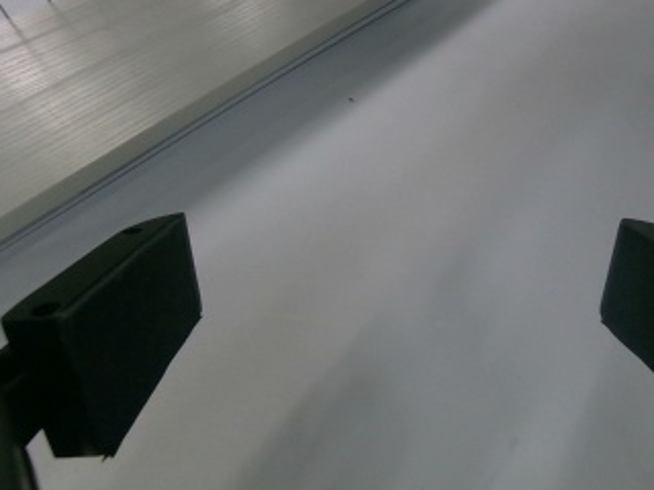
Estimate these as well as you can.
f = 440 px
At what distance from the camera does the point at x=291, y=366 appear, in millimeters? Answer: 149
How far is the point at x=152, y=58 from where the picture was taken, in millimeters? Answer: 240
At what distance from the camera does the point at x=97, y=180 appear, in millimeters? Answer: 200
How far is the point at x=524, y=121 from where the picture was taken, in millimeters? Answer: 212
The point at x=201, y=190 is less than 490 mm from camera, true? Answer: yes
